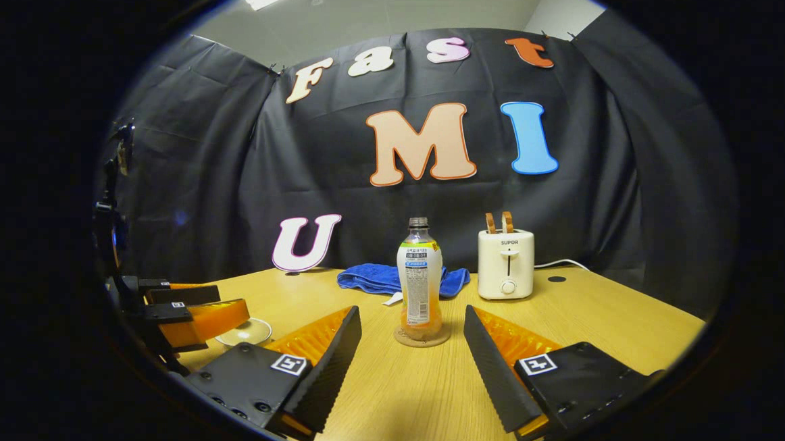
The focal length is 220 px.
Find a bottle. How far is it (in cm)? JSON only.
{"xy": [420, 258], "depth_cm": 28.8}
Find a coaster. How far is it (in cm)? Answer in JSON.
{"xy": [402, 338], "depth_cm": 31.2}
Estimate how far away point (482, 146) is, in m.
0.689
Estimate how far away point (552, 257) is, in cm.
63.5
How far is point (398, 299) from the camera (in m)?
0.487
